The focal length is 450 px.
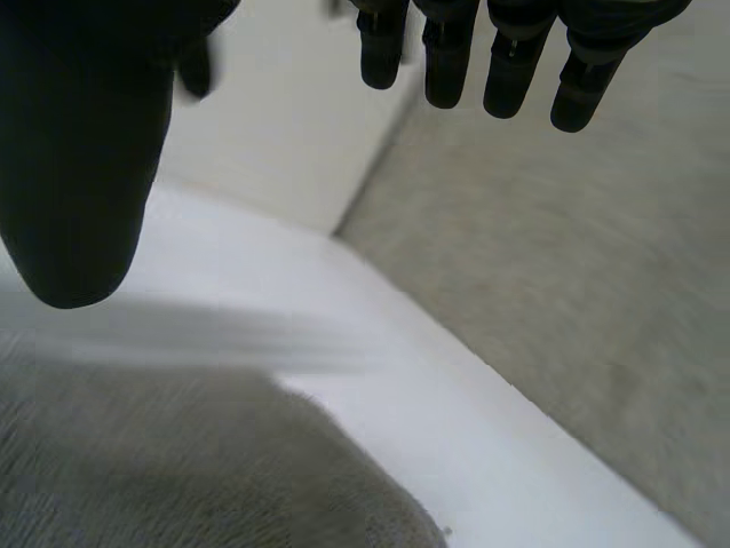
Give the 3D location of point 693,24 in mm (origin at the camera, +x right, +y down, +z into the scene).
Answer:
(444, -337, 604)

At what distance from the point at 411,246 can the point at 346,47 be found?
37.2 centimetres

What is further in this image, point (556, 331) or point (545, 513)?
point (556, 331)

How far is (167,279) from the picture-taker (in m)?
0.432

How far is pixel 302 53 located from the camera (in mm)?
734

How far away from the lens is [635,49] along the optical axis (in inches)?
25.39

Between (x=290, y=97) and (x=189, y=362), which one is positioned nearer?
(x=189, y=362)

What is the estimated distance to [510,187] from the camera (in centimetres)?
74.4

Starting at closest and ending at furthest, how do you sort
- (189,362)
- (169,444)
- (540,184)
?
(169,444) < (189,362) < (540,184)

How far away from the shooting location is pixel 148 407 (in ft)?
0.933

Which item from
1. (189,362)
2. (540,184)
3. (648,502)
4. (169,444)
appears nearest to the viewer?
(169,444)

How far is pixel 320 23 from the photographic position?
0.724 metres

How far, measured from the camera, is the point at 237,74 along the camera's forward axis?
27.04 inches

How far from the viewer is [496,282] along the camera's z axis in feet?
2.418

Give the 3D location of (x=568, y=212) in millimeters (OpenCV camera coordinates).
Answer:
(306, -93, 678)

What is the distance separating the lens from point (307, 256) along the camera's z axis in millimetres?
731

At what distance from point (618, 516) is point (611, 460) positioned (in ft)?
0.445

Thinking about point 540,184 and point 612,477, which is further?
point 540,184

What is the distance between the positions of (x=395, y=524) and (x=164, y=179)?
0.602 meters

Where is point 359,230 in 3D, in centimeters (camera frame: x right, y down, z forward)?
(-1.1, -9.2, 95.3)

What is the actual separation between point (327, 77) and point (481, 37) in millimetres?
297

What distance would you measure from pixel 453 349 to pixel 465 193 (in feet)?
0.917

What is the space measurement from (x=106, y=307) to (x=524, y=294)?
0.574 m
